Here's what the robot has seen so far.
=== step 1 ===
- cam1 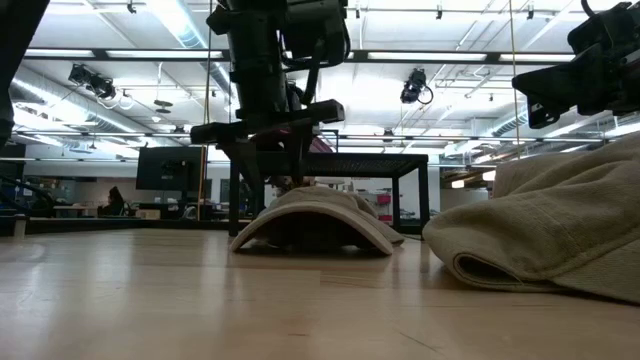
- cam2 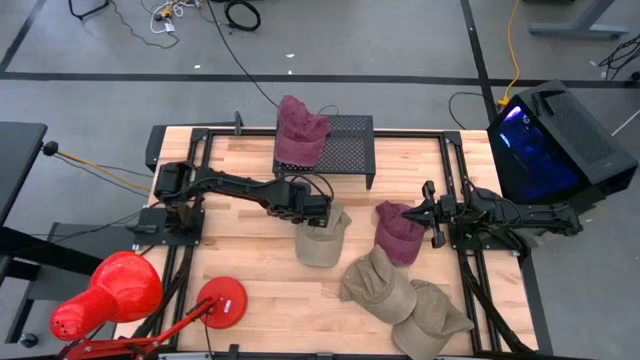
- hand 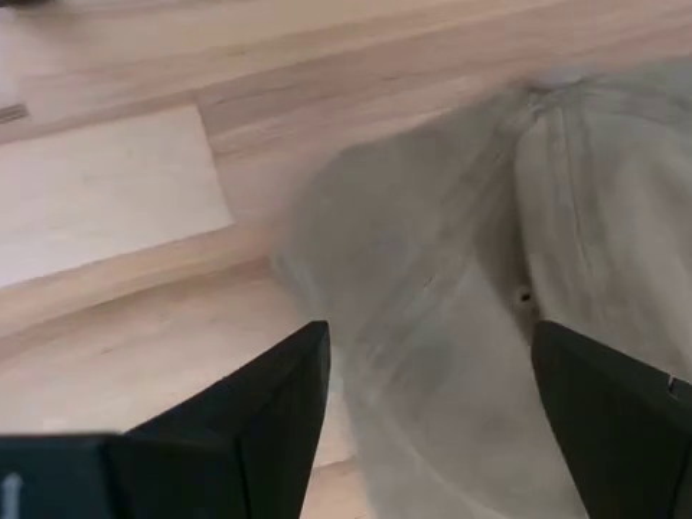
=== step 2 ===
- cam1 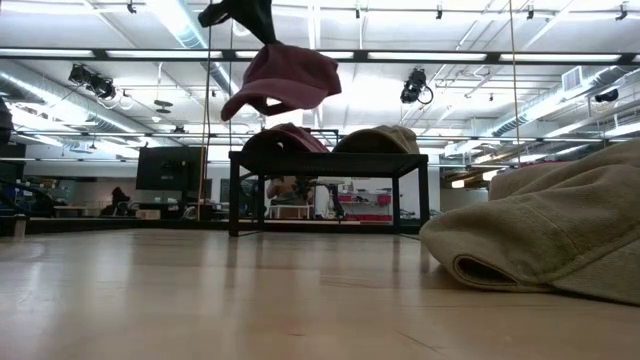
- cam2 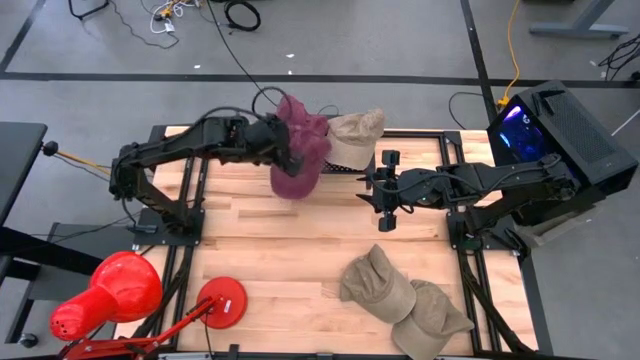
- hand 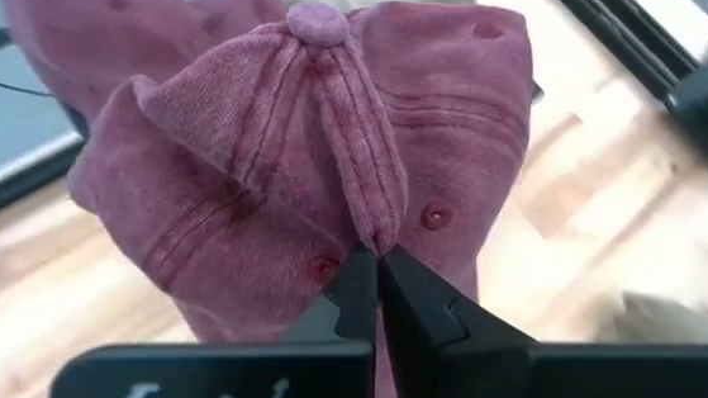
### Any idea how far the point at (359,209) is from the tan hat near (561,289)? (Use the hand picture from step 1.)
About 0.062 meters

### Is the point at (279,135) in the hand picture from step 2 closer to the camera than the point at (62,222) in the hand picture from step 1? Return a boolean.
True

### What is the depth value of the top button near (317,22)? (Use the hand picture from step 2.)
About 0.104 meters

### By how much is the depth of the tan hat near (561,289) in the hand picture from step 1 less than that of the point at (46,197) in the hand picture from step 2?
0.253 meters

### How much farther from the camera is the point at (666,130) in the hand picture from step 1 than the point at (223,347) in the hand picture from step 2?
0.084 meters

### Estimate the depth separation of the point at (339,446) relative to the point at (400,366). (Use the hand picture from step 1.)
About 0.048 meters

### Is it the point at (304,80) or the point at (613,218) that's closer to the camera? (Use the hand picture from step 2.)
The point at (304,80)

